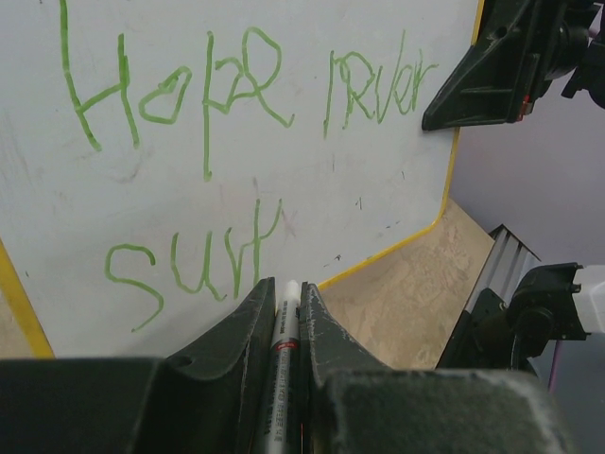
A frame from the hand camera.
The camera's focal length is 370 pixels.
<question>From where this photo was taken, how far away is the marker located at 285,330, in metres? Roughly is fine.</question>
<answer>Somewhere near 0.11 metres.</answer>
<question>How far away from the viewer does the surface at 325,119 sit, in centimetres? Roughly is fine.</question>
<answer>20 centimetres from the camera.</answer>
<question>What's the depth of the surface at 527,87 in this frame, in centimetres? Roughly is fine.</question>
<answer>Roughly 27 centimetres.</answer>
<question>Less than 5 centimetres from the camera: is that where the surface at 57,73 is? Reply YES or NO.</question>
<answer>NO</answer>
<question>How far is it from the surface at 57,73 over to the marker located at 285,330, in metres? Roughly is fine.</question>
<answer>approx 0.11 metres</answer>
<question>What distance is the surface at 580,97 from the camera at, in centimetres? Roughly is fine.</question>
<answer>I'd say 55 centimetres.</answer>
